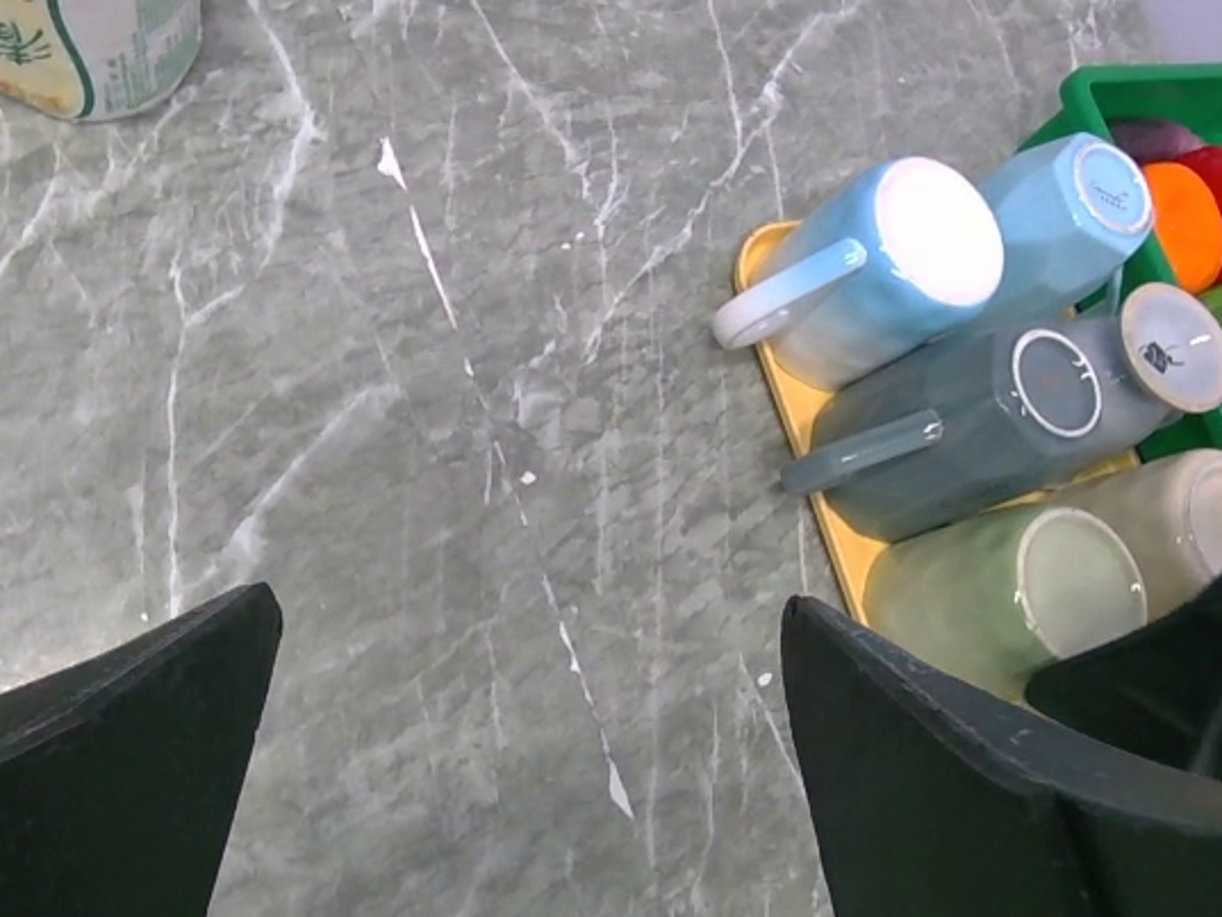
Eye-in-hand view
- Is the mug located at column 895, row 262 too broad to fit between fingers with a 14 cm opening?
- No
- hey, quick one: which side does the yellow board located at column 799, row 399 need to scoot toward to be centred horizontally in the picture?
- Left
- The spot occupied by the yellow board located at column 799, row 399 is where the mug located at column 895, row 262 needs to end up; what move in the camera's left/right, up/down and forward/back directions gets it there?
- 2 cm left, then 5 cm down, then 8 cm forward
